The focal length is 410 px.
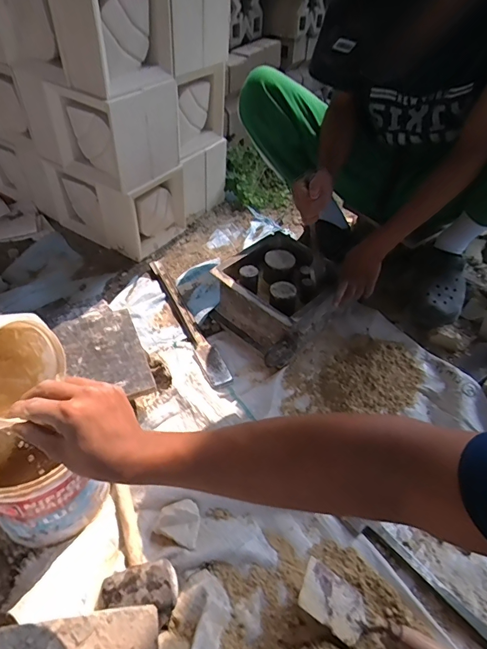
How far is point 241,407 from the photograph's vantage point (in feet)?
2.714

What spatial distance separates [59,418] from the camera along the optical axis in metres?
0.369

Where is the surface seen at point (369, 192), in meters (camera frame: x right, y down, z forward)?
(0.319, -0.335, 1.032)

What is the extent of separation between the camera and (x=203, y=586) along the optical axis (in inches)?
24.08

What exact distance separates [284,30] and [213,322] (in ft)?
3.316

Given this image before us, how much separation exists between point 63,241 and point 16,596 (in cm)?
85.6

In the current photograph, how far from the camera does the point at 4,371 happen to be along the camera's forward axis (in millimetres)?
482

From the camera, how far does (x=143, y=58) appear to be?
85.0 centimetres

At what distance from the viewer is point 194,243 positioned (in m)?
1.181

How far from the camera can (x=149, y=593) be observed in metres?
0.556

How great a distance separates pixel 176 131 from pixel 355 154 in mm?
438

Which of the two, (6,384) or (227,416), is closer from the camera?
(6,384)

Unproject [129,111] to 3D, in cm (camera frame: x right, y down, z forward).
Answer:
(-23.7, -44.5, 85.0)

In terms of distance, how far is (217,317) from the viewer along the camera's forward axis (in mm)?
987

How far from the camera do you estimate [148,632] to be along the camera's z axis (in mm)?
516

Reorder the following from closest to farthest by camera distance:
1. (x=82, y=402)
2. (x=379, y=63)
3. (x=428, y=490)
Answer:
1. (x=428, y=490)
2. (x=82, y=402)
3. (x=379, y=63)

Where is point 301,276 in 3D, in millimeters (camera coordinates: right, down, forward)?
(134, -112, 947)

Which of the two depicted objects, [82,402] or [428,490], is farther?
[82,402]

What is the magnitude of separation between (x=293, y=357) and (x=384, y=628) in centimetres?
49.5

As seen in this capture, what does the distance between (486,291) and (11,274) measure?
1230 millimetres

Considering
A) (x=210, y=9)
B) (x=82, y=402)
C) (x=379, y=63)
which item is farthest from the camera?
(x=210, y=9)

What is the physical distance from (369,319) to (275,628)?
65.8 cm

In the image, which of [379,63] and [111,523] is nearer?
[111,523]
